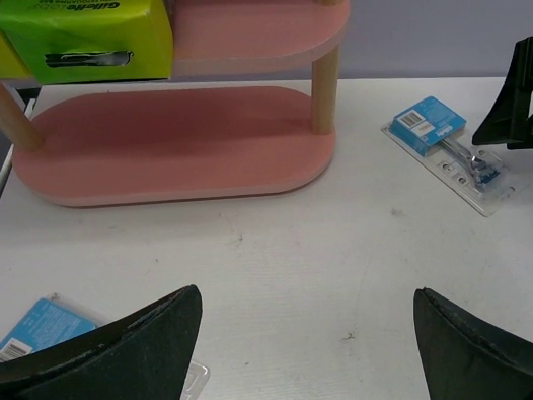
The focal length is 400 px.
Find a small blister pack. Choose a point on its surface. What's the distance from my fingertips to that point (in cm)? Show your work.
Where the fingertips would meet: pixel (308, 294), depth ≈ 14.9 cm
Small blister pack: pixel (431, 132), depth ≈ 54.1 cm
Forward = object depth − fingertip depth = 54.1 − 14.9 = 39.2 cm
Right of the fingertips ≈ 15.3 cm
Down from the fingertips ≈ -17.5 cm
Straight-line distance = √(forward² + right² + down²) = √(39.2² + 15.3² + (-17.5)²) = 45.6 cm
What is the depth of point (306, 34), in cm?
35.0
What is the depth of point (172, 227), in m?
0.469
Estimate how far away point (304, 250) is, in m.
0.464
